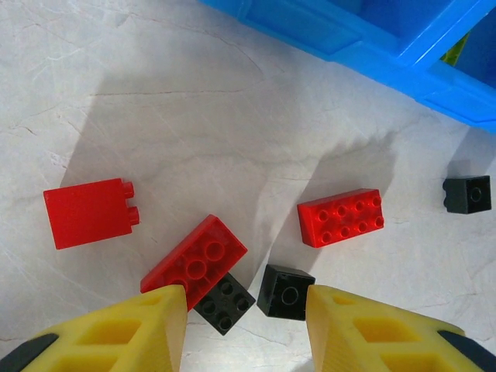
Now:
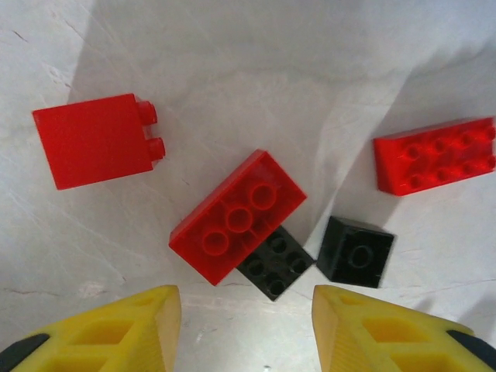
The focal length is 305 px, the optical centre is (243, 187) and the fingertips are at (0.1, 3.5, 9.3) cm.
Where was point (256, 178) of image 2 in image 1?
[209, 237]
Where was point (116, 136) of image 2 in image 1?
[106, 208]
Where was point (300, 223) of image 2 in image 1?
[244, 271]
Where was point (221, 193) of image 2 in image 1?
[182, 248]
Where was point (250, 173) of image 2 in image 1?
[205, 233]
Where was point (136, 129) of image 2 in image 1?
[121, 202]
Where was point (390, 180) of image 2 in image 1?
[310, 236]
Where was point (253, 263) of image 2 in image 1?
[207, 303]
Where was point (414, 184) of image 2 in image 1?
[326, 238]
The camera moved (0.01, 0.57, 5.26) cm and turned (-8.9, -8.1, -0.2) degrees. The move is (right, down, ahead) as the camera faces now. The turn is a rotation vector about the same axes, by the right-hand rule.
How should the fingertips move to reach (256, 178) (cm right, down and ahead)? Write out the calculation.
Match in image 1: (209, 237)
Lens distortion: small
Corrected for the turn = (209, 237) rotated by (8.9, 8.1, 0.2) degrees = (252, 189)
Disparity in y = 189 - 178 = 11 px
Pixels from centre = 189 - 187 = 2 px
Depth = (focal length × move down - pixels from centre × move ahead) / disparity = (305 × 0.57 - 2 × 5.26) / 11 = (173.85 - 10.52) / 11 = 163.33 / 11 = 14.8 cm
Right of the camera = (x - centre x) × depth / focal length = (256 - 243) × 14.8 / 305 = 0.6 cm
Down from the camera = (y - centre y) × depth / focal length = (178 - 187) × 14.8 / 305 = -0.4 cm
Offset = (right, down, depth) - fingertips = (0.6, -0.4, 14.8) - (0.1, 3.5, 9.3) = (0.5, -3.9, 5.5) cm
If I closed now, would that point be between the fingertips? no
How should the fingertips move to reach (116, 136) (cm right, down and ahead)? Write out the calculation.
Match in image 1: (106, 208)
Lens distortion: small
Corrected for the turn = (106, 208) rotated by (8.9, 8.1, 0.2) degrees = (155, 160)
Disparity in x = 155 - 116 = 39 px
Pixels from centre = 155 - 243 = -88 px
Depth = (focal length × move right - pixels from centre × move ahead) / disparity = (305 × 0.01 - (-88) × 5.26) / 39 = (3.05 - (-462.88)) / 39 = 465.93 / 39 = 11.9 cm
Right of the camera = (x - centre x) × depth / focal length = (116 - 243) × 11.9 / 305 = -5.0 cm
Down from the camera = (y - centre y) × depth / focal length = (136 - 187) × 11.9 / 305 = -2.0 cm
Offset = (right, down, depth) - fingertips = (-5.0, -2.0, 11.9) - (0.1, 3.5, 9.3) = (-5.1, -5.5, 2.6) cm
If I closed now, would that point be between the fingertips? no
